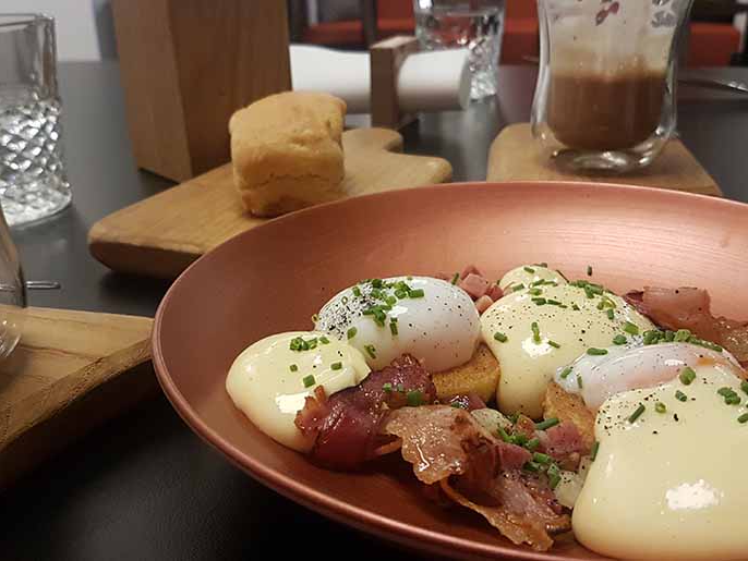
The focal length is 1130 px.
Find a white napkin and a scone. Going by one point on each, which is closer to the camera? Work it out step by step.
White napkin: pixel (412, 77), depth ≈ 73.6 cm
Scone: pixel (288, 151), depth ≈ 54.7 cm
Comparison: 54.7 < 73.6
Closer to the camera: scone
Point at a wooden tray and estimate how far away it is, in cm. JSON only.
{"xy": [226, 217], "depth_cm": 55.4}
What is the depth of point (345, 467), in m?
0.356
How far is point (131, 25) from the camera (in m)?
0.643
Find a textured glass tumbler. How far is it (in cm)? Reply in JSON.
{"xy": [11, 104], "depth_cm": 57.5}
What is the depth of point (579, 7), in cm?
56.3
